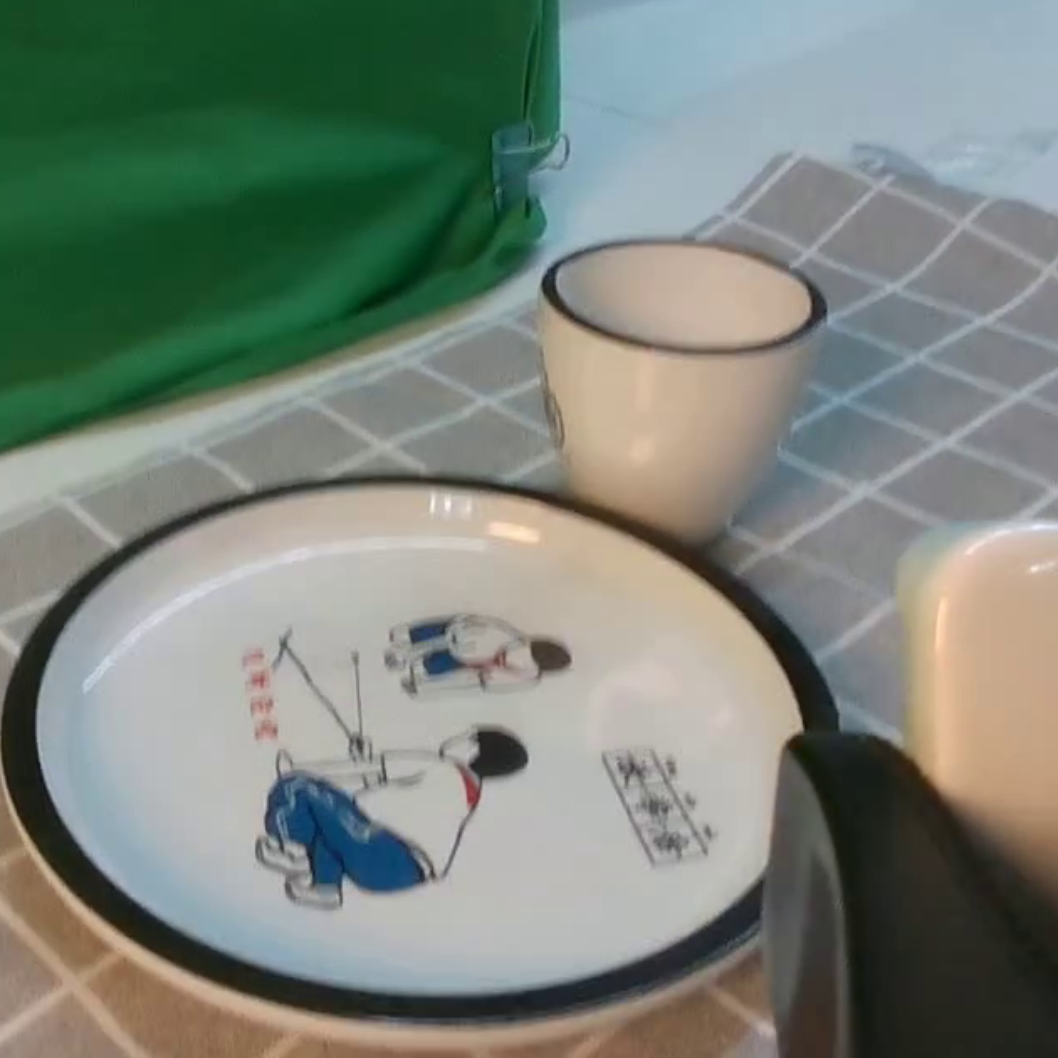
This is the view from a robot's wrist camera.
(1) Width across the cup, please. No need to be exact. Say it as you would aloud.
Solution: seven centimetres
